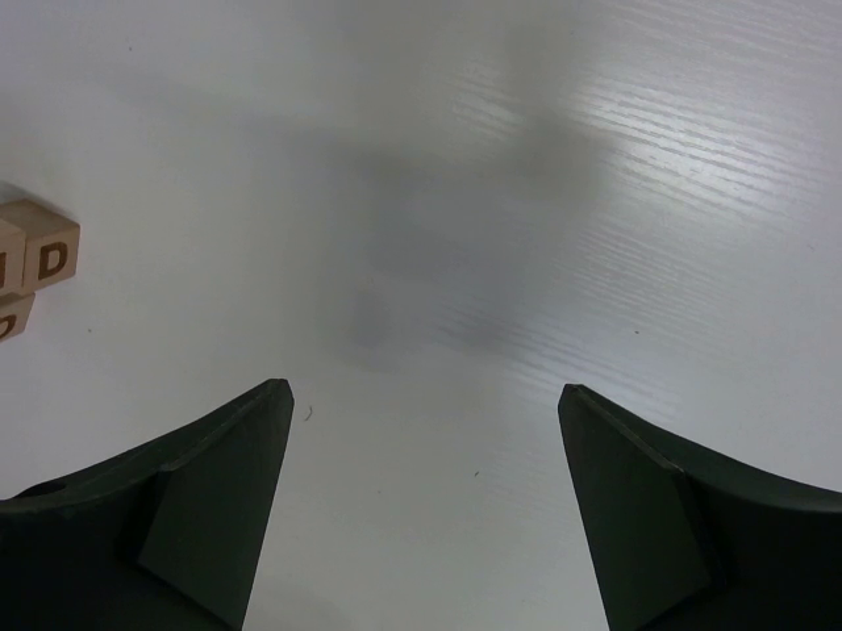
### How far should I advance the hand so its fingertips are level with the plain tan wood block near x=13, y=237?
~8.9 cm

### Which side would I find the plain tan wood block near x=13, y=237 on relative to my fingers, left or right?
Left

